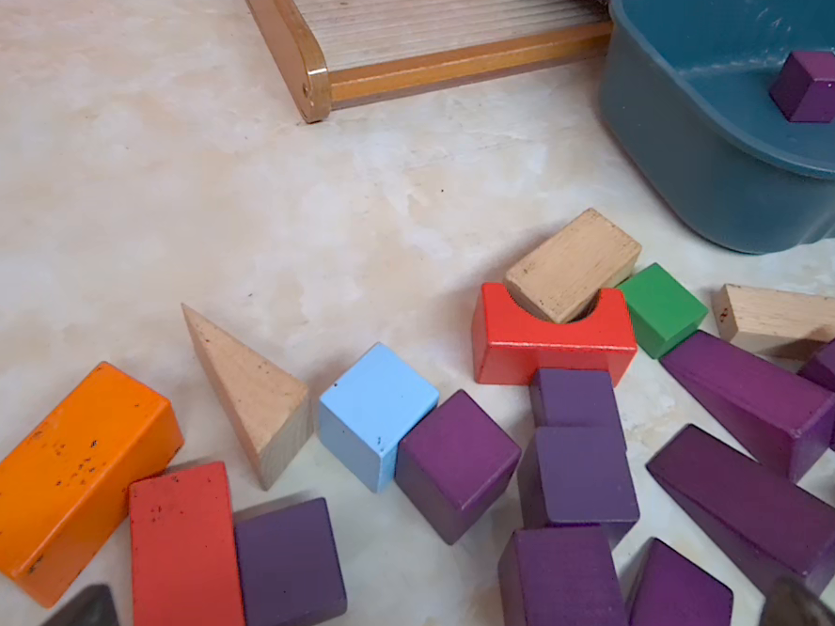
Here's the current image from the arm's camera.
With y growing downward, would a filter keeping objects whose y is smaller than the y of the orange block located at <51, 501> keep the light-blue cube located at <377, 399>? Answer in JSON.

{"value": "yes"}

Suppose the robot is aiming for the light-blue cube located at <377, 399> but is positioned above the orange block located at <51, 501> by mistake. To fix this, should it move left or right? Answer in JSON.

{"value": "right"}

For a person standing opposite the camera and facing it, which side of the light-blue cube located at <377, 399> is the orange block located at <51, 501> on from their point of view, left or right? Answer in JSON.

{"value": "right"}

In a coordinate system for this image where y increases upward, would the light-blue cube located at <377, 399> get a higher y value than the orange block located at <51, 501>? Answer in JSON.

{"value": "yes"}

